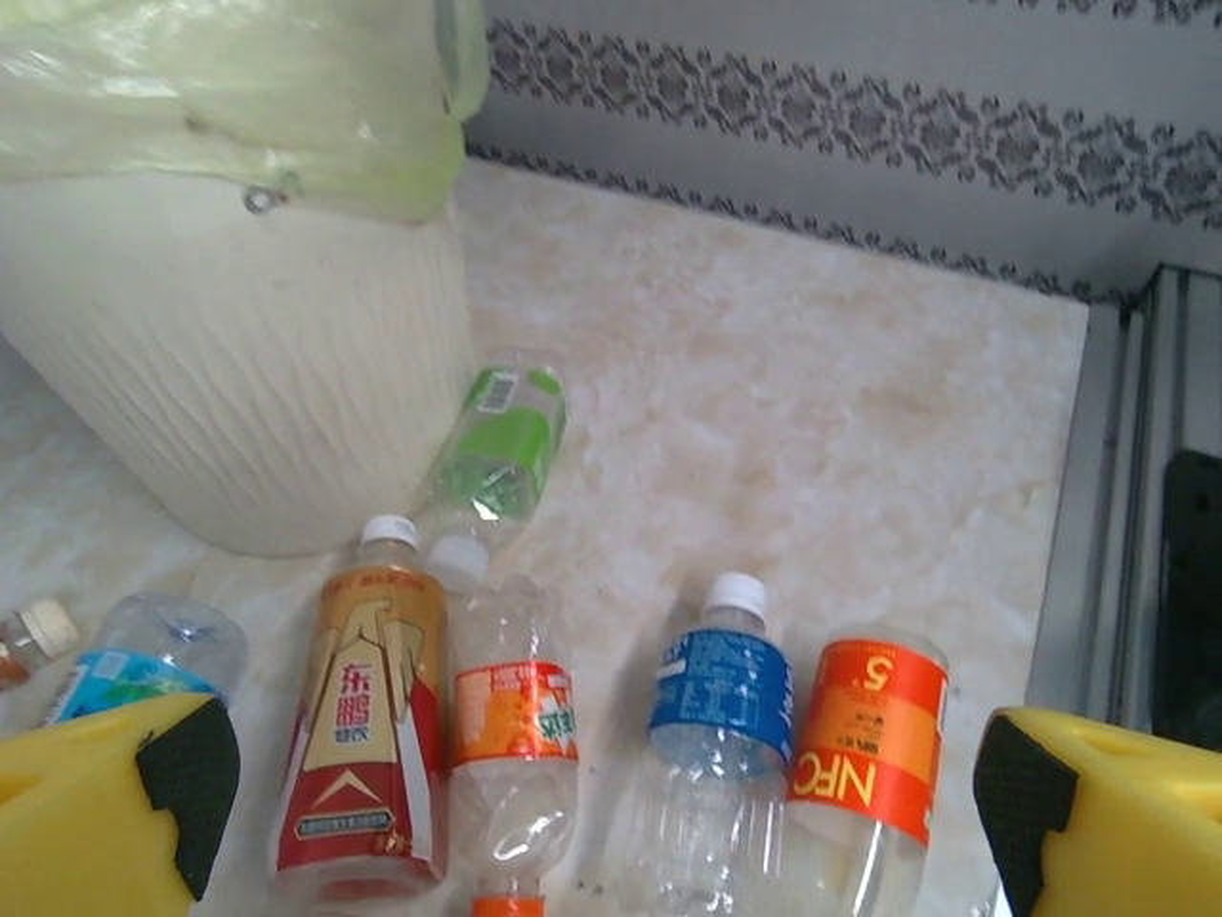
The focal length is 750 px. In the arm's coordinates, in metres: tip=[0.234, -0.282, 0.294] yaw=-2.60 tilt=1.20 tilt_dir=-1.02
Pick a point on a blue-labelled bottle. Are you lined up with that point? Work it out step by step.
Blue-labelled bottle: at (701, 854)
Going straight down, the gripper lands: below the image
Offset right in the image ≈ 0.032 m
Offset up in the image ≈ 0.054 m
Image right, in the arm's axes = (cos(yaw), sin(yaw)) = (cos(-2.60), sin(-2.60)) = (-0.857, -0.516)
Image up, in the arm's axes = (-sin(yaw), cos(yaw)) = (0.516, -0.857)
Move = offset right × image right + offset up × image up = 0.032 × (-0.857, -0.516) + 0.054 × (0.516, -0.857) = (0.000, -0.063) m
Goal = tip + move = (0.234, -0.282) + (0.000, -0.063) = (0.234, -0.345) m
Length of the move = √(0.000² + (-0.063)²) = 0.063 m
Lined up (within 0.02 m)? 0.063 ≥ 0.02, so no
